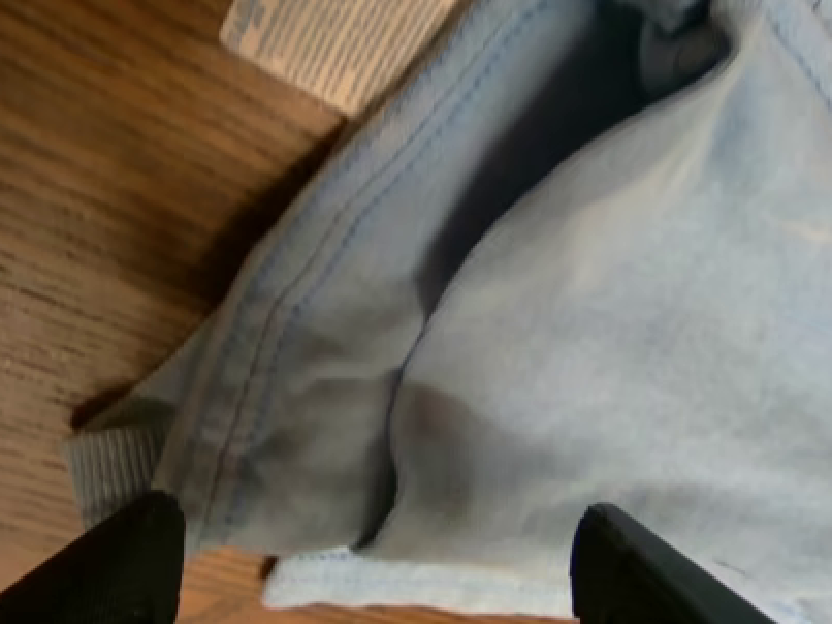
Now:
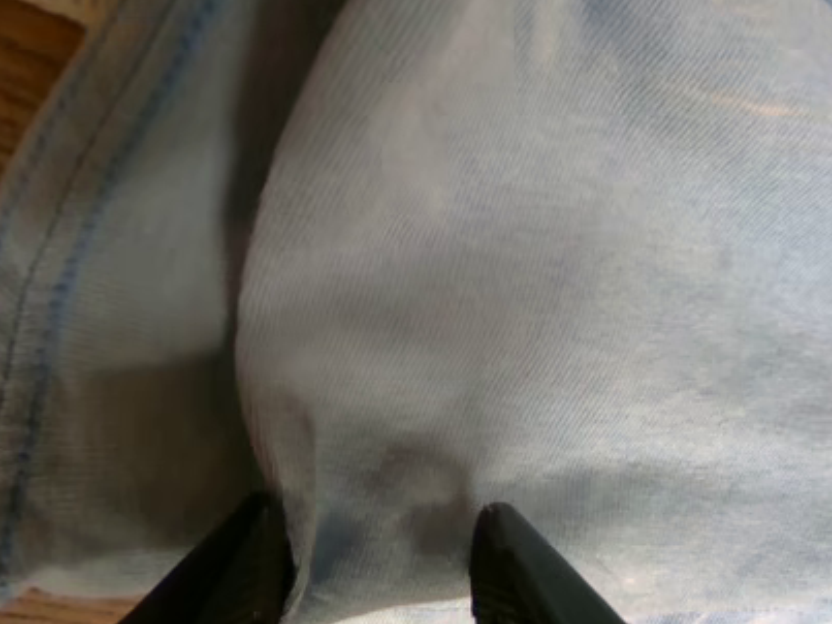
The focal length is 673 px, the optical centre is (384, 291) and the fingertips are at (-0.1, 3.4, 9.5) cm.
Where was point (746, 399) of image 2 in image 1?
[762, 441]
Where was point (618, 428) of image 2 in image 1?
[671, 456]
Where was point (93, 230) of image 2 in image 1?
[332, 269]
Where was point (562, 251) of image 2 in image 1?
[655, 317]
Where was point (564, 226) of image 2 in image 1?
[659, 299]
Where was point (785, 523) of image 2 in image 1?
[779, 541]
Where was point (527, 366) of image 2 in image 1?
[616, 402]
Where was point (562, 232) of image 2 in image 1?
[657, 303]
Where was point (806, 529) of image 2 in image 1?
[793, 547]
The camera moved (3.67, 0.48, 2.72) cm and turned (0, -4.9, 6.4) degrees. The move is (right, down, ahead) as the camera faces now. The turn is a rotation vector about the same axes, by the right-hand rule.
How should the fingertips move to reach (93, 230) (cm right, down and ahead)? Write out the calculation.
Match in image 1: (332, 269)
Lens distortion: small
With the camera's turn undone = (332, 269) rotated by (0, 4.9, -6.4) degrees = (387, 272)
Shift in x = 387 - 93 = 294 px
Pixels from centre = 387 - 384 = 3 px
Depth = (focal length · move right - pixels from centre · move ahead) / shift = (673 · 3.67 - 3 · 2.72) / 294 = (2469.91 - 8.16) / 294 = 2461.75 / 294 = 8.4 cm
Right of the camera = (x - centre x) · depth / focal length = (93 - 384) · 8.4 / 673 = -3.6 cm
Down from the camera = (y - centre y) · depth / focal length = (230 - 291) · 8.4 / 673 = -0.8 cm
Offset = (right, down, depth) - fingertips = (-3.6, -0.8, 8.4) - (-0.1, 3.4, 9.5) = (-3.5, -4.2, -1.1) cm
If I closed now, would that point be between the fingertips? no
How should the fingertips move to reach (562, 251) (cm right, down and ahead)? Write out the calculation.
Match in image 1: (655, 317)
Lens distortion: small
With the camera's turn undone = (655, 317) rotated by (0, 4.9, -6.4) degrees = (726, 283)
Shift in x = 726 - 562 = 164 px
Pixels from centre = 726 - 384 = 342 px
Depth = (focal length · move right - pixels from centre · move ahead) / shift = (673 · 3.67 - 342 · 2.72) / 164 = (2469.91 - 930.24) / 164 = 1539.67 / 164 = 9.4 cm
Right of the camera = (x - centre x) · depth / focal length = (562 - 384) · 9.4 / 673 = 2.5 cm
Down from the camera = (y - centre y) · depth / focal length = (251 - 291) · 9.4 / 673 = -0.6 cm
Offset = (right, down, depth) - fingertips = (2.5, -0.6, 9.4) - (-0.1, 3.4, 9.5) = (2.6, -4.0, -0.1) cm
If I closed now, would that point be between the fingertips? no
